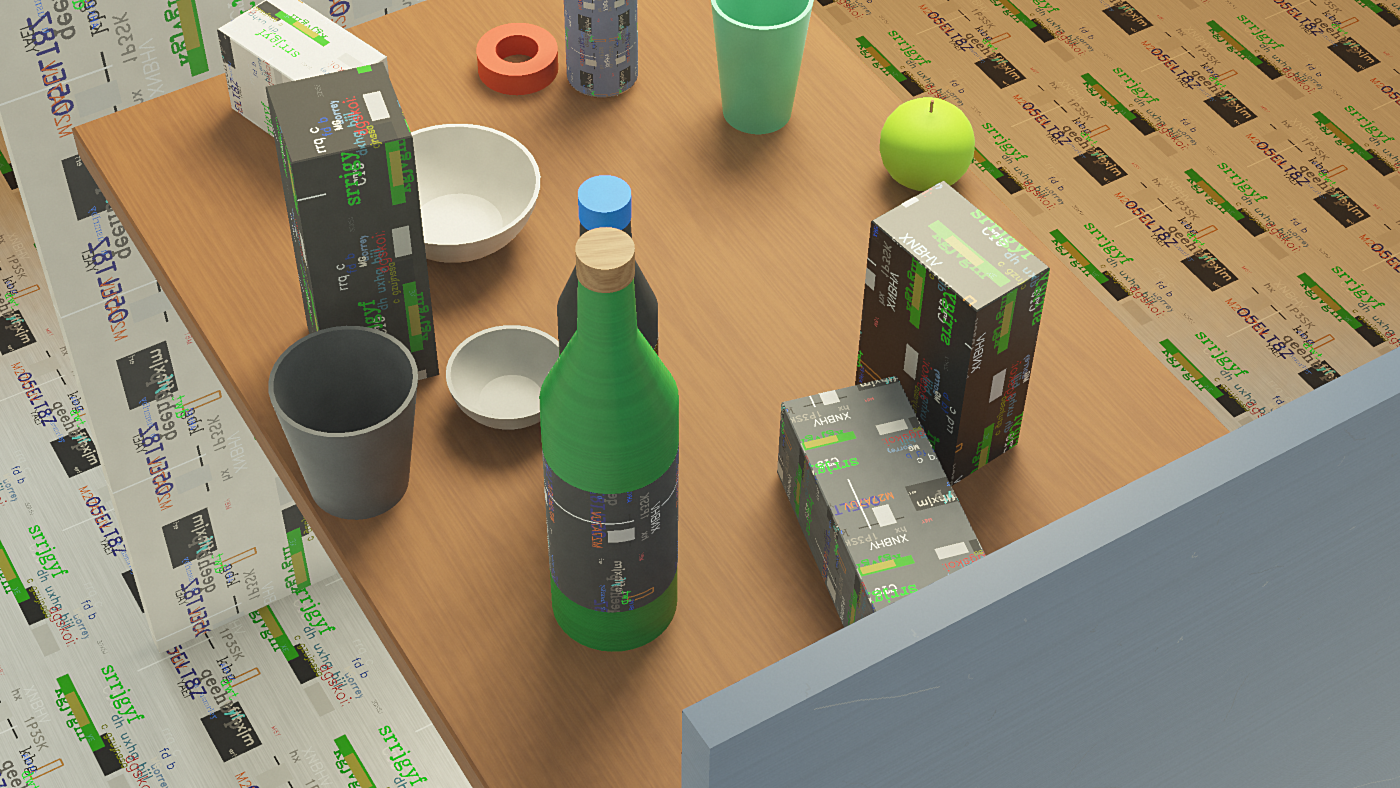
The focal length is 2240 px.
(1) Find the distance between the bowl located at (472, 190) and the spot at pixel (998, 360).
1) 0.92 m
2) 0.43 m
3) 1.96 m
Solution: 2
(2) Range to the spot at pixel (998, 360)?
1) 1.35 m
2) 2.58 m
Solution: 1
(3) Find out if the bowl located at (472, 190) is farther than 1 m from the camera
1) No
2) Yes
Solution: 2
(4) Distance of the spot at pixel (221, 417) relative to the cup located at (344, 400)?
1) 1.71 m
2) 0.45 m
3) 0.88 m
Solution: 3
(5) What's the distance to the cup located at (344, 400) from the camera position?
1) 0.76 m
2) 1.41 m
Solution: 2
(6) depth of the box located at (952, 323)
1) 1.32 m
2) 0.93 m
Solution: 1
(7) How far does the camera sit from the spot at pixel (224, 755)?
1) 1.20 m
2) 2.36 m
Solution: 2
(8) How far does the spot at pixel (221, 417) lie from the point of view of this shot?
1) 9.83 m
2) 4.70 m
3) 2.25 m
Solution: 3
